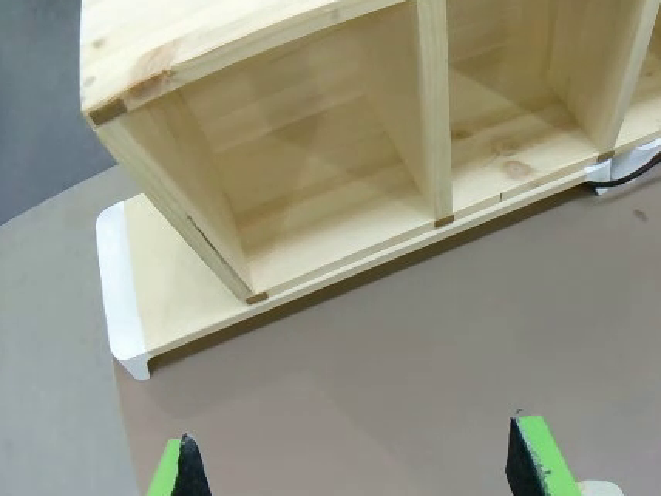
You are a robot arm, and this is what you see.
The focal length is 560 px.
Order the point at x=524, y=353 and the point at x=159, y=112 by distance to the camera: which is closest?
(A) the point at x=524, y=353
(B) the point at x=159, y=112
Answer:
(B) the point at x=159, y=112
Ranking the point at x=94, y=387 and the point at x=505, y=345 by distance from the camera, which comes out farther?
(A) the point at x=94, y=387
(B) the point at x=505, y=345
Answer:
(A) the point at x=94, y=387
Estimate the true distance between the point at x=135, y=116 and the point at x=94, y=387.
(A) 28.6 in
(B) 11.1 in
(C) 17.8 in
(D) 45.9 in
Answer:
(C) 17.8 in
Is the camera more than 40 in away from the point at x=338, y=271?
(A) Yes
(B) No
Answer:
(B) No
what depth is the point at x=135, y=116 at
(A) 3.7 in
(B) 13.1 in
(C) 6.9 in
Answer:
(B) 13.1 in
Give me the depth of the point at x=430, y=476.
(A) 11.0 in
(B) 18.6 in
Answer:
(B) 18.6 in
